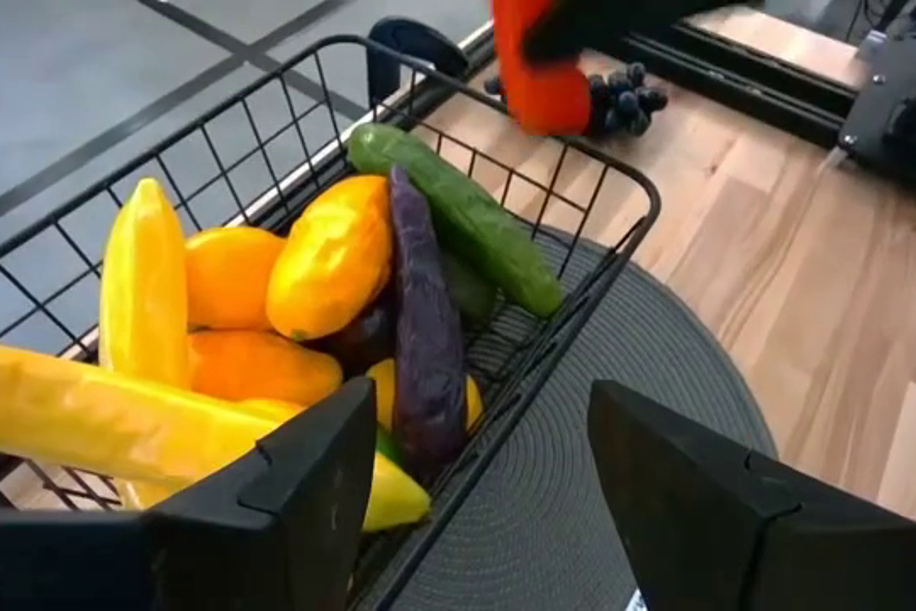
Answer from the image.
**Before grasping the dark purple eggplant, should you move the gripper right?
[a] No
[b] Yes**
a

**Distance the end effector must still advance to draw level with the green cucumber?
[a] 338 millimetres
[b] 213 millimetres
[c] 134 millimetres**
b

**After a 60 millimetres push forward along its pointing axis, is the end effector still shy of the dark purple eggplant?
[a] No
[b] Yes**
b

